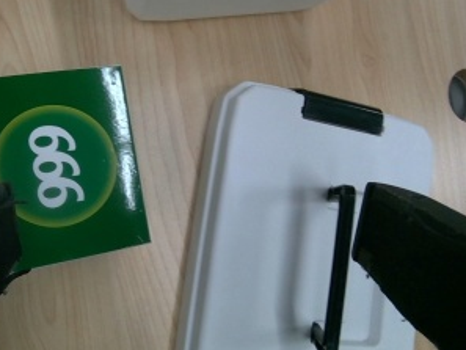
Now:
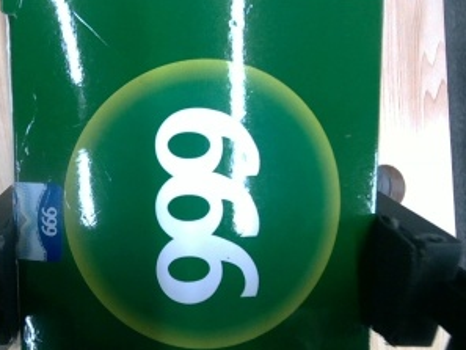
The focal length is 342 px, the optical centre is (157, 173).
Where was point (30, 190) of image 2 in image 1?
moved
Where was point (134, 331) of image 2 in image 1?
moved
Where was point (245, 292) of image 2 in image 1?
moved
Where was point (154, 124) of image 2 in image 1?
moved
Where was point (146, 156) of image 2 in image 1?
moved
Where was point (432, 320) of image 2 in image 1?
on the gripper
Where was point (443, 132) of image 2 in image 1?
out of view
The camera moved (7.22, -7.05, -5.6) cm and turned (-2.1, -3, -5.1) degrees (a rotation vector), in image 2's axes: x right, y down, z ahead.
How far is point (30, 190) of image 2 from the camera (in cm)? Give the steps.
Same point in image 1: it moved, so can't triangulate
Depth by eye ≈ 7.1 cm
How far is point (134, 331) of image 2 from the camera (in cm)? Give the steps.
Same point in image 1: it moved, so can't triangulate
Depth by eye ≈ 7.4 cm
